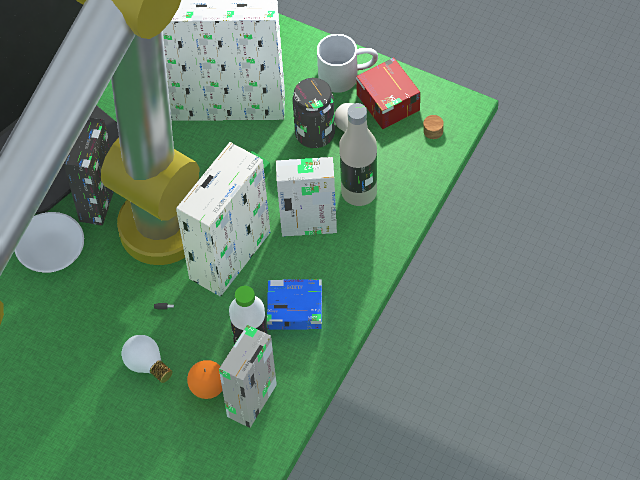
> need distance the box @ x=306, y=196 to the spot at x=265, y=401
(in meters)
0.33 metres
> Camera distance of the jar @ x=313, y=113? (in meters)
3.05 metres
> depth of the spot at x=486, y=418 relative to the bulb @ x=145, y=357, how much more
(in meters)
0.99 metres
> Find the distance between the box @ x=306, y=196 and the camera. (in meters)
2.95 metres
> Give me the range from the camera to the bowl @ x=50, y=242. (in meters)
3.05 metres
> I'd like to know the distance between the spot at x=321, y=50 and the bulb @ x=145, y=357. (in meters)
0.65 metres
